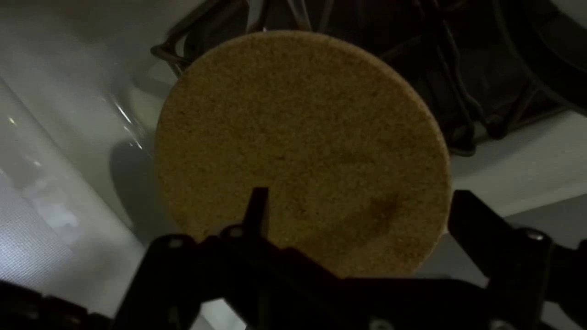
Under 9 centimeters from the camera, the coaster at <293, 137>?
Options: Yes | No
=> No
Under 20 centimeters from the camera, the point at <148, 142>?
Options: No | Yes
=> No
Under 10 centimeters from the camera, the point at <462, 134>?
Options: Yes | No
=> No
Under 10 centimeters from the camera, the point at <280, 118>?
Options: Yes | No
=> No
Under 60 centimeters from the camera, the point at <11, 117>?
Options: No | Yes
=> Yes
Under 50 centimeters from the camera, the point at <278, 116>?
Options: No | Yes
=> Yes
